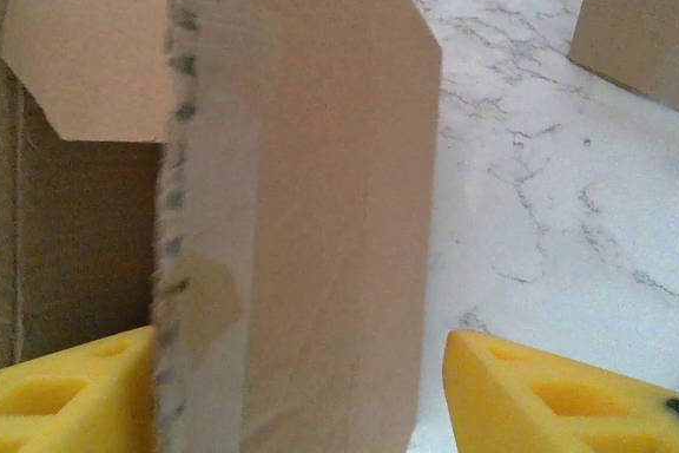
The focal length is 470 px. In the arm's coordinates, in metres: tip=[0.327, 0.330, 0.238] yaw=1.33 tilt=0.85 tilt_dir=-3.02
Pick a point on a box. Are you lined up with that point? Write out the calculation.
Box: at (630, 28)
Where the gripper would land if it went straight down: (443, 345)
Error right in the picture ≈ 0.117 m
Error up in the picture ≈ 0.154 m
Picture right, in the arm's axes = (cos(yaw), sin(yaw)) = (cos(1.33), sin(1.33)) = (0.238, 0.971)
Picture up, in the arm's axes = (-sin(yaw), cos(yaw)) = (-0.971, 0.238)
Move = error right × picture right + error up × picture up = 0.117 × (0.238, 0.971) + 0.154 × (-0.971, 0.238) = (-0.122, 0.150) m
New position = tip + move = (0.327, 0.330) + (-0.122, 0.150) = (0.205, 0.480) m
Distance to move = √((-0.122)² + 0.150²) = 0.193 m
Lined up (within 0.02 m)? 0.193 ≥ 0.02, so no
